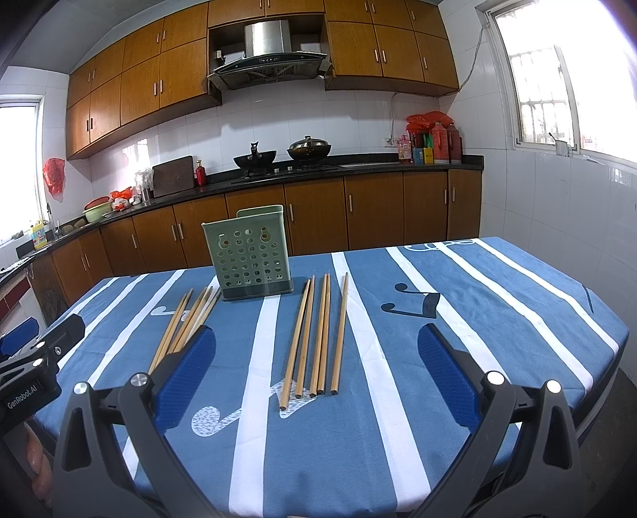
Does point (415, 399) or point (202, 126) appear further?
point (202, 126)

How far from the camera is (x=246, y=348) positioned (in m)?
0.296

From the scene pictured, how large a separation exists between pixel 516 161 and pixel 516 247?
1246 millimetres

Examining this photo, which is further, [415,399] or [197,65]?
[197,65]

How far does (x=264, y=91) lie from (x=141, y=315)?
2002mm

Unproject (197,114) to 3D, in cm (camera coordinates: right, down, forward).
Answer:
(-103.6, -125.2, 166.2)

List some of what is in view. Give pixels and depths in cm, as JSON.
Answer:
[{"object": "holder", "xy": [251, 255], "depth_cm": 38.9}]

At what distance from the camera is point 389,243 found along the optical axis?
5.561 feet

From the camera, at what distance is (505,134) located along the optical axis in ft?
3.901

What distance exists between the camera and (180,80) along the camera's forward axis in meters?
1.220

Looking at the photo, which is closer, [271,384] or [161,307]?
[271,384]

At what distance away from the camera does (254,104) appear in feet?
5.605

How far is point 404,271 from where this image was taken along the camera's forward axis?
0.455m

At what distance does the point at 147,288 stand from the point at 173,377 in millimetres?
539

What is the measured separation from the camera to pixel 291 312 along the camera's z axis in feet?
1.204

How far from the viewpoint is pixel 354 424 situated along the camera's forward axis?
0.186 meters

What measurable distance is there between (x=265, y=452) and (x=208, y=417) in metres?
0.074

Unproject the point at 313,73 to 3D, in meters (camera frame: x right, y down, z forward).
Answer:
(-0.035, -1.507, 1.564)
